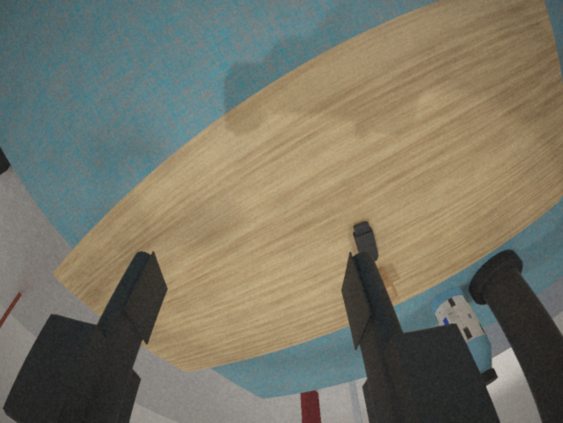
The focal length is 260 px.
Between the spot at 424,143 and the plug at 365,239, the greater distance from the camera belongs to the plug at 365,239.
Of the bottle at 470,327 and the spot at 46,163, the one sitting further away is the bottle at 470,327.
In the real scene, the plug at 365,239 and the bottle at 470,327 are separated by 183 mm, point to point.
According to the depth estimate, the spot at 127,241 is 236 mm from the camera.
